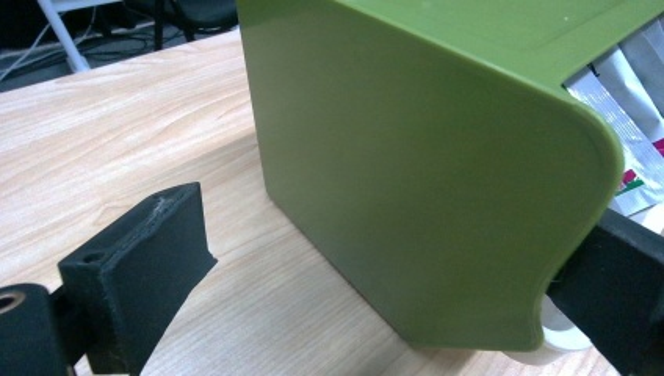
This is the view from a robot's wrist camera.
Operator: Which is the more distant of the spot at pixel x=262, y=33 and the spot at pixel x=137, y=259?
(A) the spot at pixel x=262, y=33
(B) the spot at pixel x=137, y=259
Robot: A
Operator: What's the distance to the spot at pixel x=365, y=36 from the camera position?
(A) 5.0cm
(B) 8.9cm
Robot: B
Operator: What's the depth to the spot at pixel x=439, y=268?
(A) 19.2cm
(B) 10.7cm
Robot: B
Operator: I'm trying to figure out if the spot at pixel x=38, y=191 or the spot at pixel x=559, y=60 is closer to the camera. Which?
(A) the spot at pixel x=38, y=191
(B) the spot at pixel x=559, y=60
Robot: B
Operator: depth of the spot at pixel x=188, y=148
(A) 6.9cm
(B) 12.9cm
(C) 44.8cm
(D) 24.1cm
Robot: D
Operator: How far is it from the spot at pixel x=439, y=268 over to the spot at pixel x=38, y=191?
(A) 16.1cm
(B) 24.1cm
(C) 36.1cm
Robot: B
